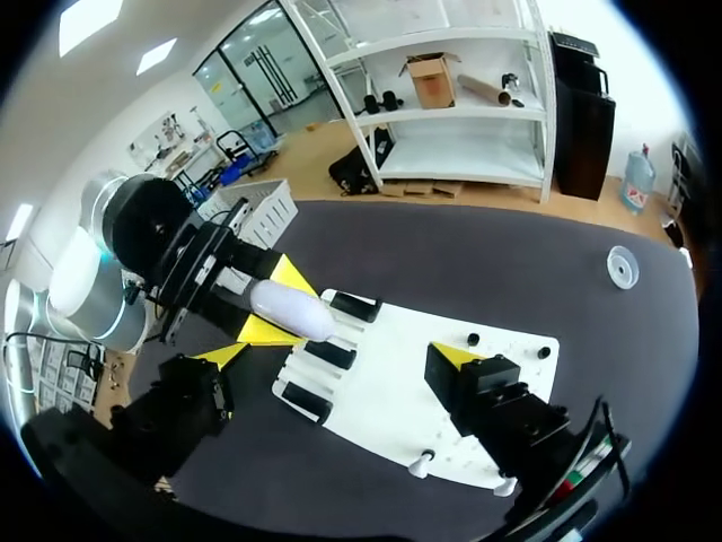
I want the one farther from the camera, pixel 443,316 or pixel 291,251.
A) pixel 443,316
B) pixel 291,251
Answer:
B
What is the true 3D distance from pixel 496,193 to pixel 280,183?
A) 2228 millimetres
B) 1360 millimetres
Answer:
B
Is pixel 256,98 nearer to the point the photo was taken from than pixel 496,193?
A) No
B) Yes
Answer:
A
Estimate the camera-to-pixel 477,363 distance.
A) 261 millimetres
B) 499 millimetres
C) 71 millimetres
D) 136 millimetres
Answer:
C
